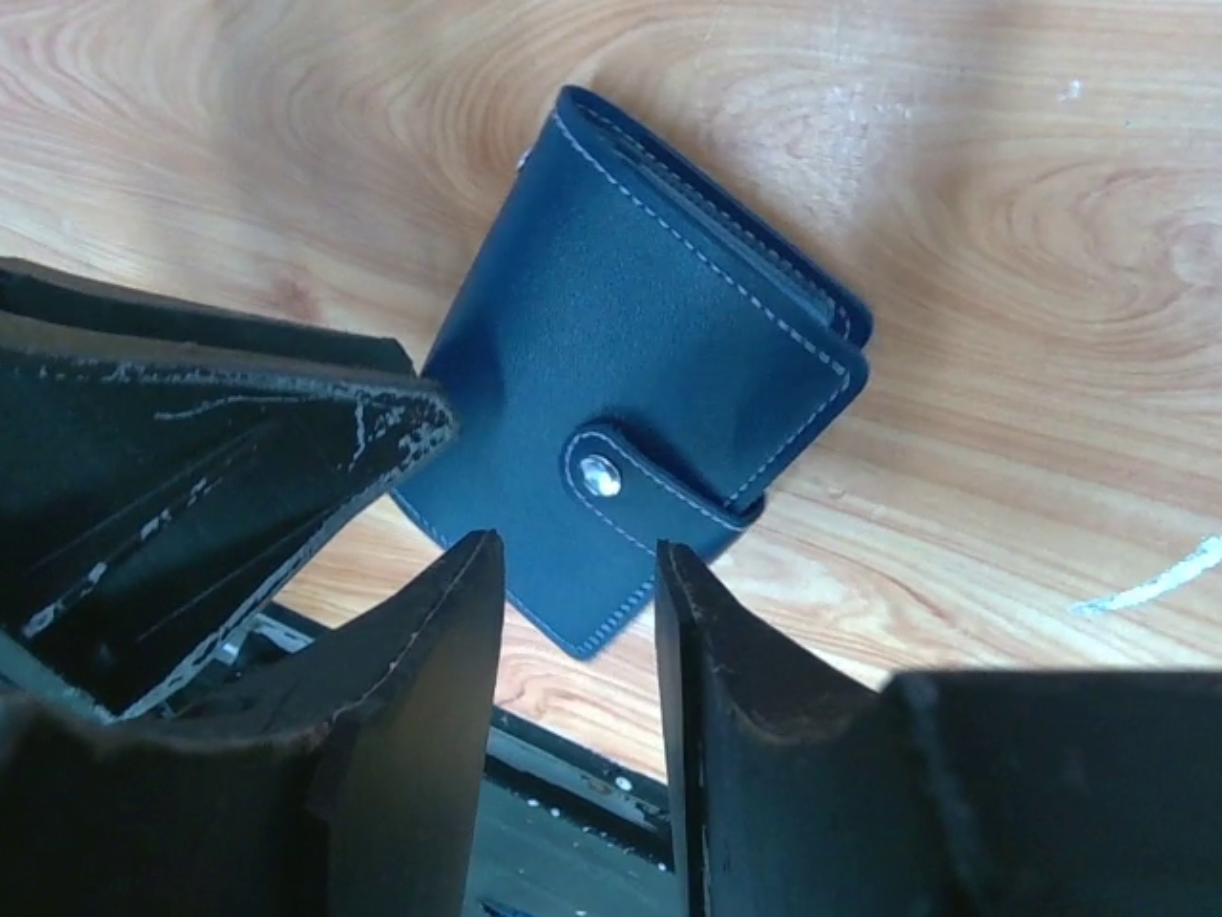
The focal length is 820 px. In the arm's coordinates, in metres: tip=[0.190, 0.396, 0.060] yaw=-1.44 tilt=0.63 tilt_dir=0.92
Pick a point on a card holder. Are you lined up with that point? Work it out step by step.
Card holder: pixel (648, 367)
Going straight down, the gripper lands at: (629, 501)
Gap right in the picture: about 0.003 m
Gap up in the picture: about 0.029 m
Picture right, in the arm's axes = (cos(yaw), sin(yaw)) = (cos(-1.44), sin(-1.44)) = (0.130, -0.991)
Picture up, in the arm's axes = (-sin(yaw), cos(yaw)) = (0.991, 0.130)
Move = gap right * picture right + gap up * picture up = 0.003 * (0.130, -0.991) + 0.029 * (0.991, 0.130) = (0.029, 0.001) m
Target = tip + move = (0.190, 0.396) + (0.029, 0.001) = (0.219, 0.397) m
Distance to move = sqrt(0.029^2 + 0.001^2) = 0.029 m
Lined up (within 0.02 m)? 0.029 >= 0.02, so no
